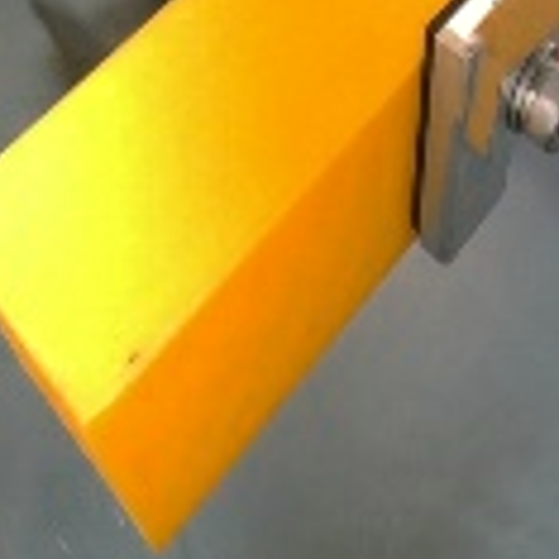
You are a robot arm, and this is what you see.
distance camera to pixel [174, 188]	11.9 cm
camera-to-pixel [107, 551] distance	33.5 cm
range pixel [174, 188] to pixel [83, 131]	1.9 cm
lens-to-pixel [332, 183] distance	12.1 cm
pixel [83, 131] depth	12.7 cm
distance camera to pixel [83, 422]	10.3 cm
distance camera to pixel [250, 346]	12.4 cm
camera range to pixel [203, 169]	12.0 cm
